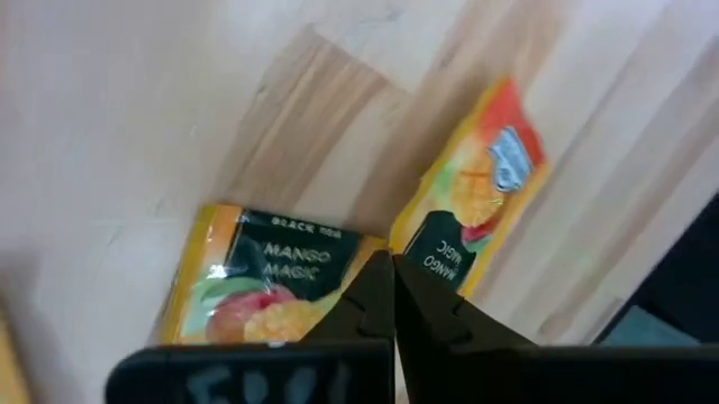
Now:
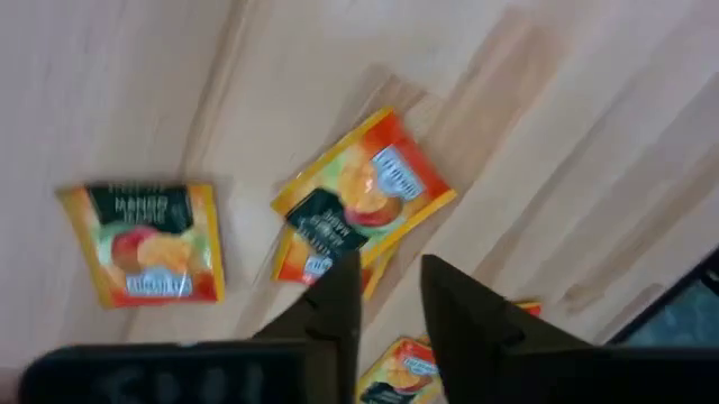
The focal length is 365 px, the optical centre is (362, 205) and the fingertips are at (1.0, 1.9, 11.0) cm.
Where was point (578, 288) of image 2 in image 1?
[551, 319]
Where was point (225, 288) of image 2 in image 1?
out of view
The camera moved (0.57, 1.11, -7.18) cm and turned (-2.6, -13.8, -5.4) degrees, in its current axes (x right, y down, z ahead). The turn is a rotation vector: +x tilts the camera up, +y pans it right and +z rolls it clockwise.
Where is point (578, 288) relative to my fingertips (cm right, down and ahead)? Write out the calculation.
Same point in image 1: (551, 319)
Lens distortion: small
Corrected for the turn = (551, 319) rotated by (2.6, 13.8, 5.4) degrees = (663, 343)
Shift in x = 663 - 578 = 85 px
Pixels from centre = 663 - 362 = 301 px
Depth = (focal length · move right - pixels from centre · move ahead) / shift = (365 · 0.57 - 301 · (-7.18)) / 85 = (208.05 - (-2161.18)) / 85 = 2369.23 / 85 = 27.9 cm
Right of the camera ≈ 16.7 cm
Down from the camera ≈ 6.4 cm
From the fingertips = (right, down, depth) - fingertips = (16.7, 6.4, 27.9) - (1.0, 1.9, 11.0) = (15.7, 4.5, 16.9) cm
Between the fingers? no
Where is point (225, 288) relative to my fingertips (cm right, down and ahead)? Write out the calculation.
Same point in image 1: out of view, so can't triangulate
Estimated depth ≈ 21.7 cm
Right of the camera = (x - centre x) · depth / focal length = (225 - 362) · 21.7 / 365 = -8.1 cm
Down from the camera = (y - centre y) · depth / focal length = (288 - 205) · 21.7 / 365 = 4.9 cm
From the fingertips = (right, down, depth) - fingertips = (-8.1, 4.9, 21.7) - (1.0, 1.9, 11.0) = (-9.1, 3.0, 10.7) cm
Between the fingers? no
